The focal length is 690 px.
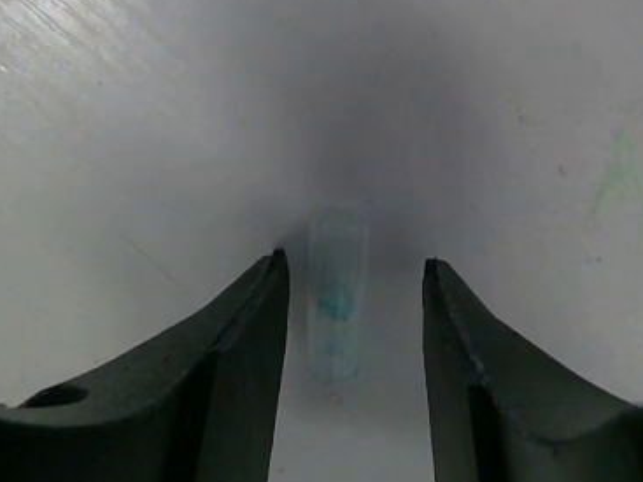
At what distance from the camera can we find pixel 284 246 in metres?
0.15

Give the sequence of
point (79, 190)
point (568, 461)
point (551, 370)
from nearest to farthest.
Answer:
point (568, 461) < point (551, 370) < point (79, 190)

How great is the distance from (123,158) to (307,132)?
0.04m

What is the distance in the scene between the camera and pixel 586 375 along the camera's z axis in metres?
0.18

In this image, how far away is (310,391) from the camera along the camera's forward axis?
173 mm

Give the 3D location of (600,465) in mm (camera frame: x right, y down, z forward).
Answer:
(16, 13, 39)

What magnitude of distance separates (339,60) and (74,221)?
6.4cm

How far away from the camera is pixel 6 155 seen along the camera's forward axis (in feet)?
0.46

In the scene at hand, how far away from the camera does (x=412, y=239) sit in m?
0.15

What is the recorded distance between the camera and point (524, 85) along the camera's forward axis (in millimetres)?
138

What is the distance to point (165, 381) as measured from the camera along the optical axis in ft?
0.27

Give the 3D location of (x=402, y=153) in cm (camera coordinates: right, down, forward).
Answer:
(1.7, -1.9, 14.3)

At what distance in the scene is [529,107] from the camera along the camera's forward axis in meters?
0.14

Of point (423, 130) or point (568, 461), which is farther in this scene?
point (423, 130)

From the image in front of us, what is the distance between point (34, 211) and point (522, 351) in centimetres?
10.3

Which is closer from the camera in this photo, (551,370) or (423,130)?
(551,370)

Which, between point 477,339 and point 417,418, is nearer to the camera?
point 477,339

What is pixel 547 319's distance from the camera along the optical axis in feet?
0.55

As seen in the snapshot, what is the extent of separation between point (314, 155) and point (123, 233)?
4.4 centimetres

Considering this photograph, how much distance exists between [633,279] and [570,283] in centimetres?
1.6

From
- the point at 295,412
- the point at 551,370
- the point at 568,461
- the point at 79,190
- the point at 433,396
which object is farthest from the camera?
the point at 295,412

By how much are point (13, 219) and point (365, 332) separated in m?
0.08

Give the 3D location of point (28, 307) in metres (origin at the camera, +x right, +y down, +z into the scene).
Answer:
(-0.063, 0.014, 0.156)
